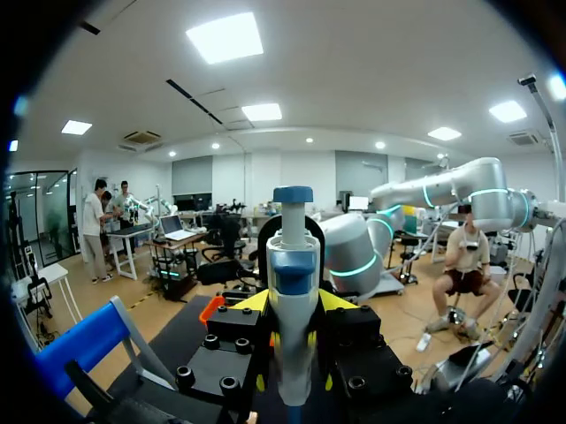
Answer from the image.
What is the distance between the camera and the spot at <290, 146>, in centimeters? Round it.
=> 481 centimeters
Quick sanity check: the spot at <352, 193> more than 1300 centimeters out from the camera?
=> No
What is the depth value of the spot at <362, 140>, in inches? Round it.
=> 156 inches
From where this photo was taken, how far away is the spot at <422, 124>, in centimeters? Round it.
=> 260 centimeters
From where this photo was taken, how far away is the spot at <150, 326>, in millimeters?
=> 1248 millimeters
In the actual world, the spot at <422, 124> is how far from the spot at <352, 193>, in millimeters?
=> 2984 millimeters
